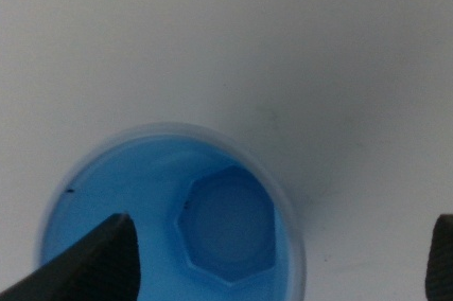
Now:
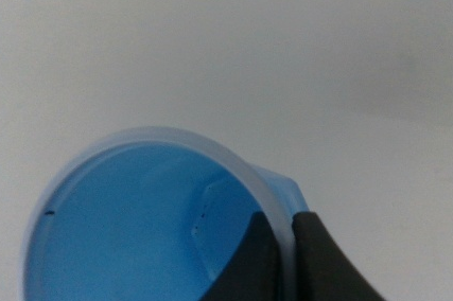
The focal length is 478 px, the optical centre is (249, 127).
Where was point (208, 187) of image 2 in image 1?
moved
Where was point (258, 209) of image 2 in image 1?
moved
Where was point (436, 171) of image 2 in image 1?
[329, 260]
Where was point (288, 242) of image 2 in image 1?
on the gripper
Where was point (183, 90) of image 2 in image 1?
out of view
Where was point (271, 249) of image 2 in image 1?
on the gripper
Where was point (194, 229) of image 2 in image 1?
moved
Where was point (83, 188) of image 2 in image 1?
moved
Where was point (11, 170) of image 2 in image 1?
out of view
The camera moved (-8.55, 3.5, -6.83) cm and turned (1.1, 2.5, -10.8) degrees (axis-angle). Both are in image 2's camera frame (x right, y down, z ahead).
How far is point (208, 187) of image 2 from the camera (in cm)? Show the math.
In image 1: it moved, so can't triangulate
Depth ~ 18.7 cm
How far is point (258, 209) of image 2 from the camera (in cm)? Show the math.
In image 1: it moved, so can't triangulate
Depth ~ 18.3 cm
